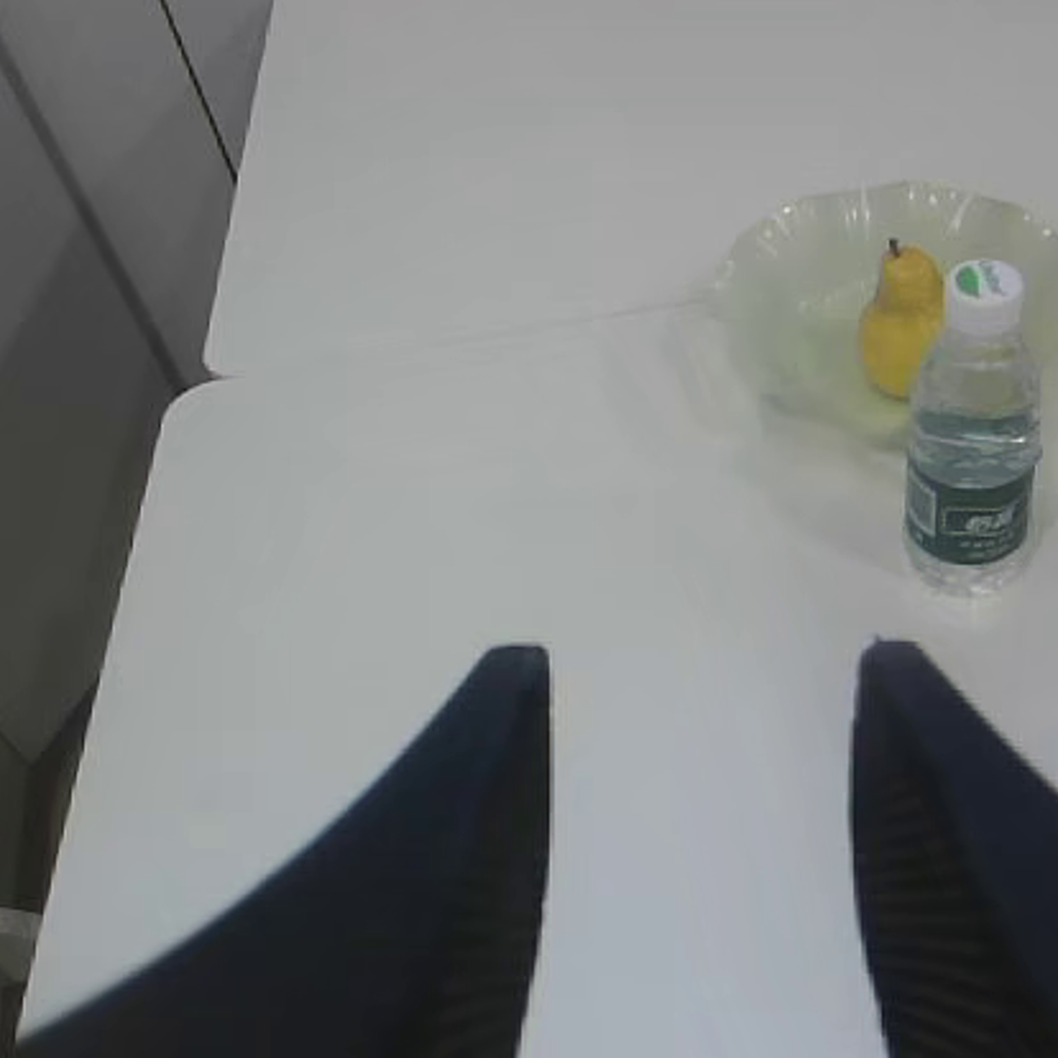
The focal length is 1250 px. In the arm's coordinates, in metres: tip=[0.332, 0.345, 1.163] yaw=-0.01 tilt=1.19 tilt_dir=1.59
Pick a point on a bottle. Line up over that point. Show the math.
Bottle: pixel (972, 443)
Going straight down, the gripper lands: below the image
Offset right in the image ≈ 0.104 m
Offset up in the image ≈ 0.325 m
Image right, in the arm's axes = (cos(yaw), sin(yaw)) = (cos(-0.01), sin(-0.01)) = (1.000, -0.010)
Image up, in the arm's axes = (-sin(yaw), cos(yaw)) = (0.010, 1.000)
Move = offset right · image right + offset up · image up = 0.104 · (1.000, -0.010) + 0.325 · (0.010, 1.000) = (0.107, 0.324) m
Target = tip + move = (0.332, 0.345) + (0.107, 0.324) = (0.439, 0.669) m
Distance to move = √(0.107² + 0.324²) = 0.341 m
Lined up already (within 0.02 m)? 0.341 ≥ 0.02, so no
